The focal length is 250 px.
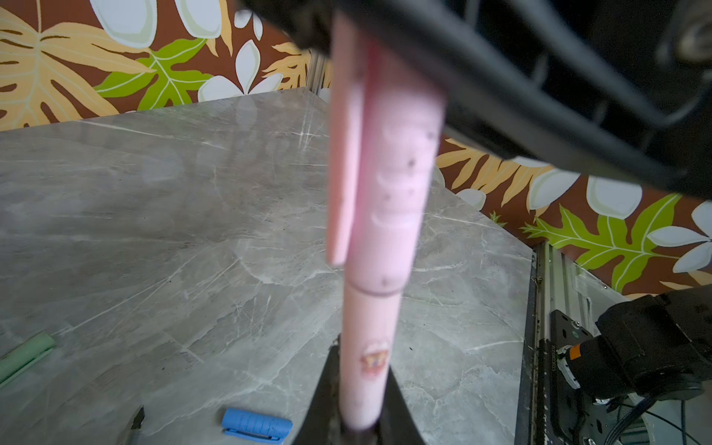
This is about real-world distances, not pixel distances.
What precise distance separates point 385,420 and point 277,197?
37.6 centimetres

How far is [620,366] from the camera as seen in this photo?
0.924 feet

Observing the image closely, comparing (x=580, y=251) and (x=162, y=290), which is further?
(x=580, y=251)

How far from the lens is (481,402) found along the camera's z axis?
0.985 ft

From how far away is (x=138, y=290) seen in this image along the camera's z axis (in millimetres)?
257

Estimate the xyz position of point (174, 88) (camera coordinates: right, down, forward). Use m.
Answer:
(-0.332, -0.227, 0.461)

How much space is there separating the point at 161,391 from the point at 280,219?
22.1cm

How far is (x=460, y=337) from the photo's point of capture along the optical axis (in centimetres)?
34.9

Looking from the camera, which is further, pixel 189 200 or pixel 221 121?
pixel 221 121

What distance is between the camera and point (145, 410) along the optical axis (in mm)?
204

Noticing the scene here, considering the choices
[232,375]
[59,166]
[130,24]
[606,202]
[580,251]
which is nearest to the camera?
[232,375]

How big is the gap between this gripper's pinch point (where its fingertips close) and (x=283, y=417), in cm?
19.4

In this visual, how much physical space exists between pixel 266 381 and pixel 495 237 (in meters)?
0.503

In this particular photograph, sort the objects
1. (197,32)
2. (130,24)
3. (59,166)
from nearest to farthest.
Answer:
(59,166), (130,24), (197,32)

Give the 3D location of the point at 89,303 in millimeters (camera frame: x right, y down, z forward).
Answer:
(-252, 75, 237)

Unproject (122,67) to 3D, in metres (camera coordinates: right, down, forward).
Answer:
(-0.359, -0.220, 0.386)

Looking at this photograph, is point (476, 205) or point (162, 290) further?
point (476, 205)

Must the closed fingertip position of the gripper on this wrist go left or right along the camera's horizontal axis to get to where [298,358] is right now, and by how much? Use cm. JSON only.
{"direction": "left", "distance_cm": 5.9}

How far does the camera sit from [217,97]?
1.759 feet

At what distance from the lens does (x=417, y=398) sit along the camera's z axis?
27.9 centimetres

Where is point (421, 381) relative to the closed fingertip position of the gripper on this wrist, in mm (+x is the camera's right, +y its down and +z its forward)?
(79, 126, 199)

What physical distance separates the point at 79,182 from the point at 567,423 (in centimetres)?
66.5

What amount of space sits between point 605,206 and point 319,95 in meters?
0.738

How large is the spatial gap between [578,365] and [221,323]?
0.449 m

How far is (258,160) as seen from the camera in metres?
0.447

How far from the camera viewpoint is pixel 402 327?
0.330 metres

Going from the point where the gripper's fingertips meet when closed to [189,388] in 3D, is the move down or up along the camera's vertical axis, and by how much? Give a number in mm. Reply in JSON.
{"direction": "down", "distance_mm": 90}
